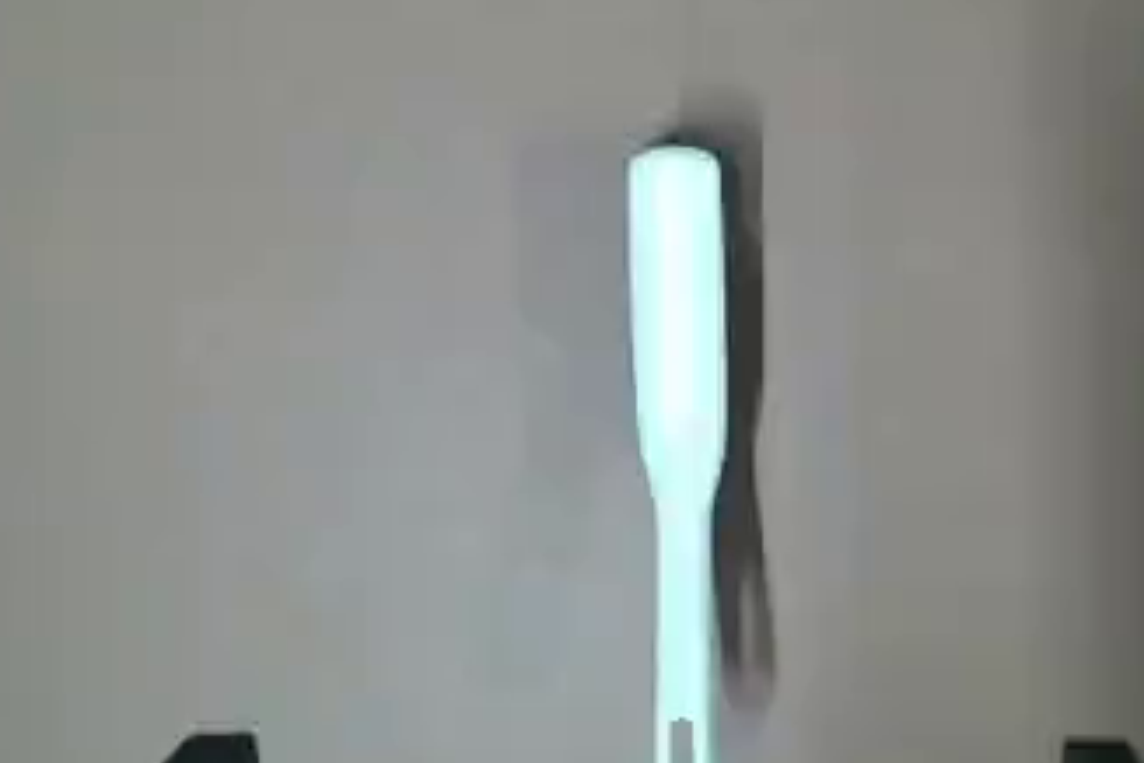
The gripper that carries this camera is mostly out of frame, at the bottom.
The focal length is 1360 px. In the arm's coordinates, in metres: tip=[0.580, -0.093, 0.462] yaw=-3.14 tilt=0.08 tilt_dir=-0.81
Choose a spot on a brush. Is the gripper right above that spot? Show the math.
Brush: pixel (676, 477)
Where the gripper would land: (799, 365)
Gap right in the picture ≈ -0.049 m
Gap up in the picture ≈ -0.042 m
Picture right, in the arm's axes = (cos(yaw), sin(yaw)) = (cos(-3.14), sin(-3.14)) = (-1.000, -0.002)
Picture up, in the arm's axes = (-sin(yaw), cos(yaw)) = (0.002, -1.000)
Move = gap right × picture right + gap up × picture up = -0.049 × (-1.000, -0.002) + (-0.042) × (0.002, -1.000) = (0.049, 0.042) m
New position = tip + move = (0.580, -0.093) + (0.049, 0.042) = (0.629, -0.051) m
Distance to move = √(0.049² + 0.042²) = 0.065 m
Lined up (within 0.02 m)? 0.065 ≥ 0.02, so no
